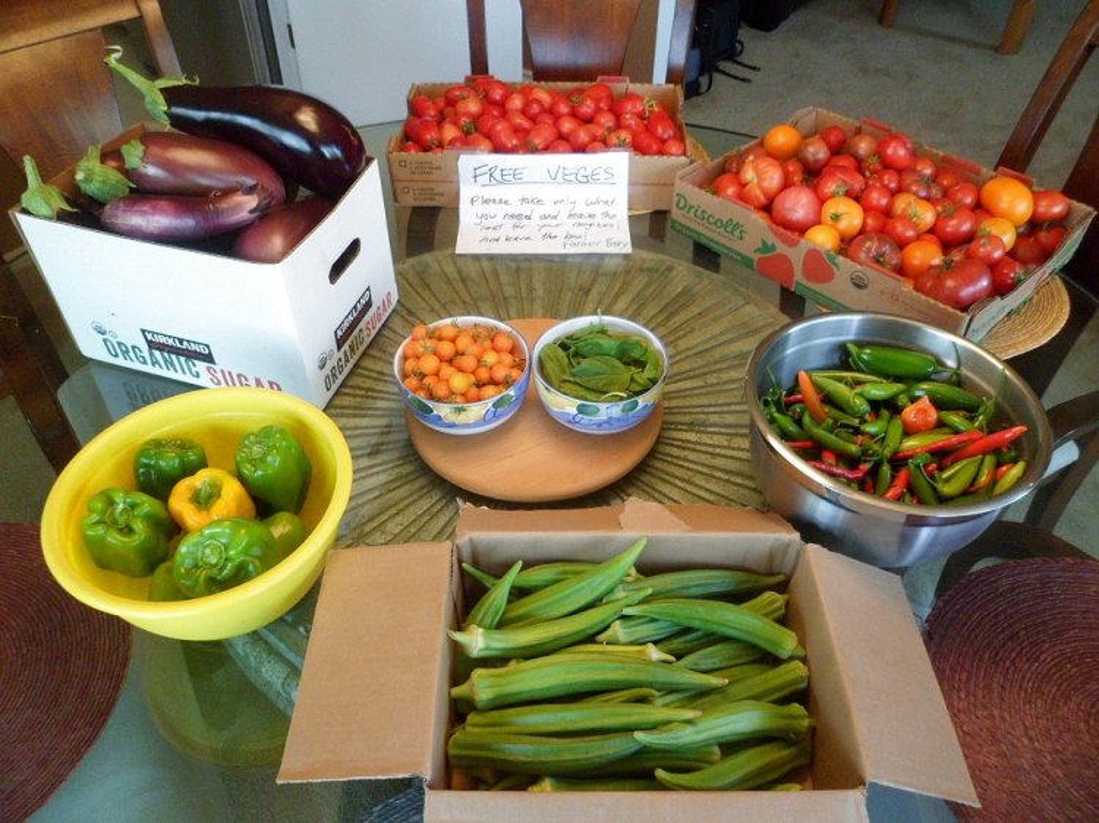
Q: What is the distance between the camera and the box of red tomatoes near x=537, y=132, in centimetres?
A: 152.6 centimetres
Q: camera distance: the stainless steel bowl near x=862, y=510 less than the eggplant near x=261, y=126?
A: yes
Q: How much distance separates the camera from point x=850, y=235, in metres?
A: 1.394 metres
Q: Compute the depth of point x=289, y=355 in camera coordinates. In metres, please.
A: 1.112 metres
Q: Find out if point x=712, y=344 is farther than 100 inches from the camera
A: no
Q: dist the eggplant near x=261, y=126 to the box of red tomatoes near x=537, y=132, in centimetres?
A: 47.7 centimetres
